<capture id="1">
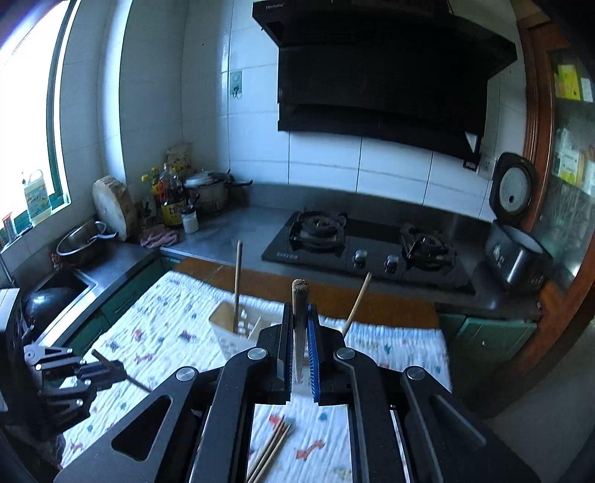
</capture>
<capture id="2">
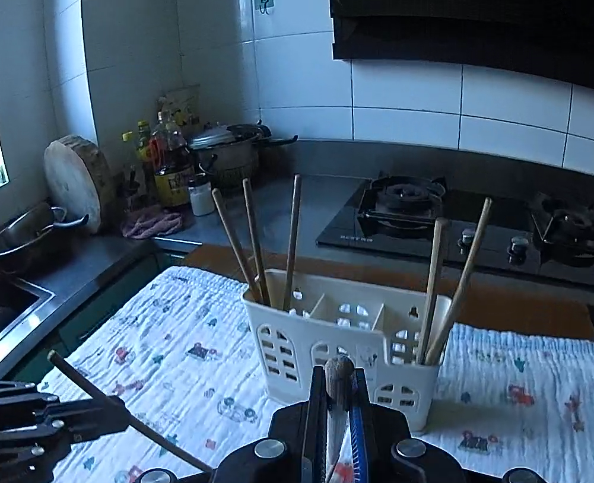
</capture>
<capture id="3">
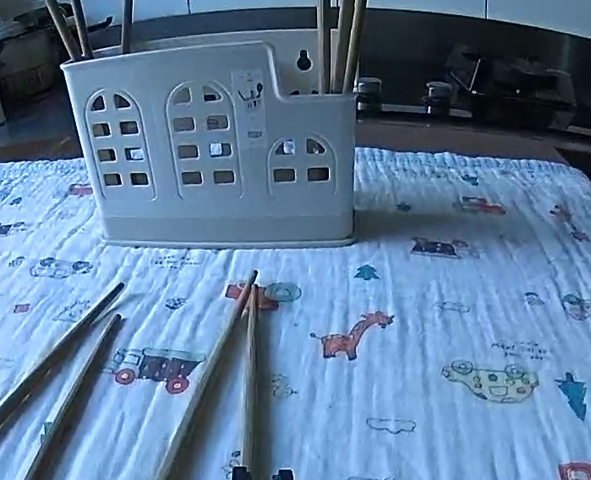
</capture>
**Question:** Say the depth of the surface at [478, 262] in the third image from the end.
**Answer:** It's 75.0 cm away.

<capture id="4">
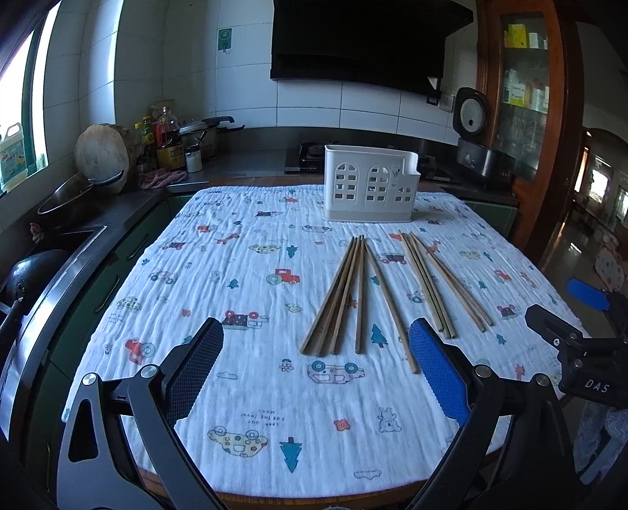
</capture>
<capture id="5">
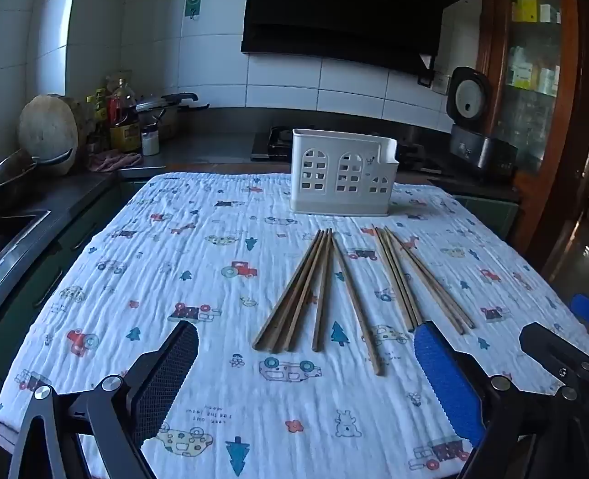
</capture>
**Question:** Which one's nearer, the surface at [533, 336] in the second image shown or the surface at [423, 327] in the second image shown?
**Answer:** The surface at [423, 327] in the second image shown is nearer the lens.

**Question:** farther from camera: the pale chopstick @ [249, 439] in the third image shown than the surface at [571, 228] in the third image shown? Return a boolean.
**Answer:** False

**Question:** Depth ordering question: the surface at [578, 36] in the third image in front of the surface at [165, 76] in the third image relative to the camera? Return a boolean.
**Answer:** False

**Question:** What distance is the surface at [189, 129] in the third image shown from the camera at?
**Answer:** Looks like 33.2 cm.

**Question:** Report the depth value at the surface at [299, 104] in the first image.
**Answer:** Roughly 83.6 cm.

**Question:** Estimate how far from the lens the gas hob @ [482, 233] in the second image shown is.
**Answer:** The camera is 26.2 cm from the gas hob @ [482, 233] in the second image shown.

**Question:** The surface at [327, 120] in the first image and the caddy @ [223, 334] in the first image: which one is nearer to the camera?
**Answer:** The caddy @ [223, 334] in the first image is nearer the lens.

